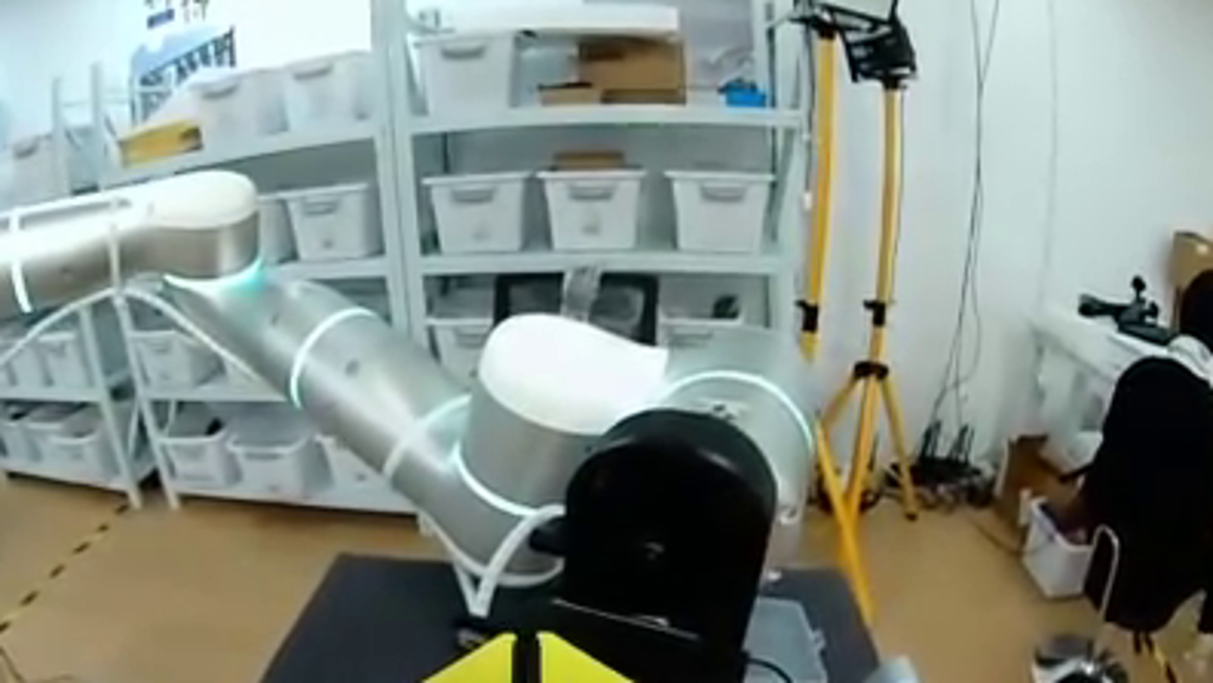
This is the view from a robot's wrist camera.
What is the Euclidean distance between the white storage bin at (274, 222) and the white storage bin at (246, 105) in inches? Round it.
16
